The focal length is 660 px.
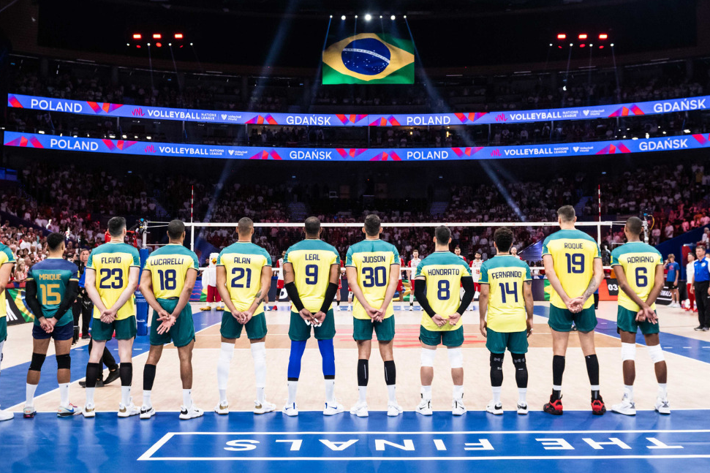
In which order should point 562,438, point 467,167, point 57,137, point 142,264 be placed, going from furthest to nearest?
point 467,167 → point 57,137 → point 142,264 → point 562,438

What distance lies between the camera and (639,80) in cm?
3966

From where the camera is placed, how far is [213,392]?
8083 millimetres

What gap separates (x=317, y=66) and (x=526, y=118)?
42.7 feet

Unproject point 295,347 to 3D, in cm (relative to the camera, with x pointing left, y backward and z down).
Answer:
(63, -693, 117)

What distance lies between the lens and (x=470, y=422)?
6.54m

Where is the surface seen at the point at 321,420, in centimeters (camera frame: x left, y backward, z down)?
(34, -664, 186)

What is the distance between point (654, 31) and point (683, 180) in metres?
9.21

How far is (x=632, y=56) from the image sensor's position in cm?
3828

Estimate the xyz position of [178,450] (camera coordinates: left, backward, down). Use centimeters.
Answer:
(149, -554, 181)

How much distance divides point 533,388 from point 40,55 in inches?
1401

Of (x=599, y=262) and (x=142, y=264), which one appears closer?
(x=599, y=262)

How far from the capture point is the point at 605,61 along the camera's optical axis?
39155 mm

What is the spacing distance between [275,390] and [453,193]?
108ft

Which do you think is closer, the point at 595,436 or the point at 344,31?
the point at 595,436

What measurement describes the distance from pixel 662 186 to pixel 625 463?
3341cm

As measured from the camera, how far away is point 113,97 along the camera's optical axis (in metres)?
36.3

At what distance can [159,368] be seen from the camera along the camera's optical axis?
32.8ft

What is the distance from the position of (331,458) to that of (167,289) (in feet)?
8.63

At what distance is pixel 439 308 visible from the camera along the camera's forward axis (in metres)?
6.93

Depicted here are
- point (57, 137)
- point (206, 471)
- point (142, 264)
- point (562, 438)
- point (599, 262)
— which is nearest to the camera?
point (206, 471)

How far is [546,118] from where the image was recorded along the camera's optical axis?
36473 mm

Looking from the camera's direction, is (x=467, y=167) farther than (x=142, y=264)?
Yes
